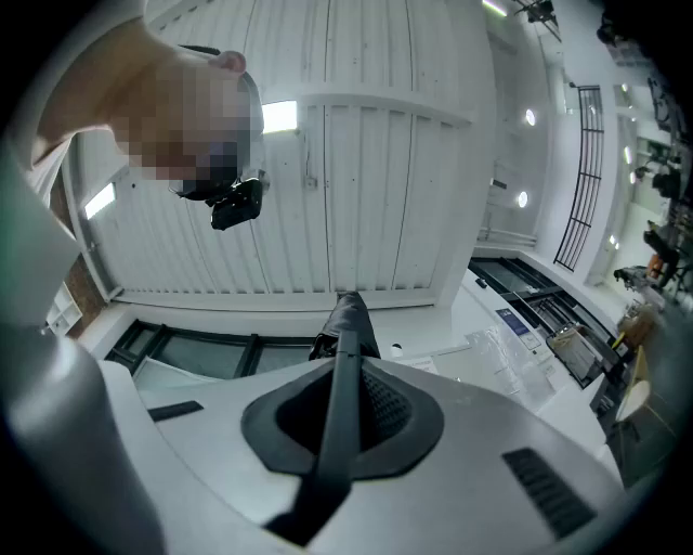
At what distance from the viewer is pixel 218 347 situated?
1.628 meters

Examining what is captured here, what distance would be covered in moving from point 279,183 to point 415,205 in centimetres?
123.7

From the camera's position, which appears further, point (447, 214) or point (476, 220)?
point (447, 214)

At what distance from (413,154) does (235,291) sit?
7.757ft

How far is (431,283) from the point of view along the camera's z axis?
1849 millimetres

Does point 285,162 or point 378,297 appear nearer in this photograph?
point 285,162

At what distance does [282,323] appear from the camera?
1662 mm

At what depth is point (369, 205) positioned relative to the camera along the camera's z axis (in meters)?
1.398

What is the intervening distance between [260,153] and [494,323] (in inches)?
116.43

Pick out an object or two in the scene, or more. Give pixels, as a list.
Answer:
- shaft [341, 408]
- rolled canopy [347, 323]

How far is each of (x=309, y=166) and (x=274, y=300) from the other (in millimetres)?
1402

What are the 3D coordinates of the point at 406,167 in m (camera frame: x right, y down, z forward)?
(0.519, -0.953, 1.233)

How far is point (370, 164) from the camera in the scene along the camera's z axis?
121.7 cm

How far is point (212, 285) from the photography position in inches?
66.77

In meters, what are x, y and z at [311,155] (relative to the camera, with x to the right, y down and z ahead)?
(-0.294, -0.989, 1.146)

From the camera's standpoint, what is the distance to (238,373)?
1277 millimetres

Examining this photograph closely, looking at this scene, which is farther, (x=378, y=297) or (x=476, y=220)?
(x=378, y=297)

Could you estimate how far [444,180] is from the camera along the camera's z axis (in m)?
1.281
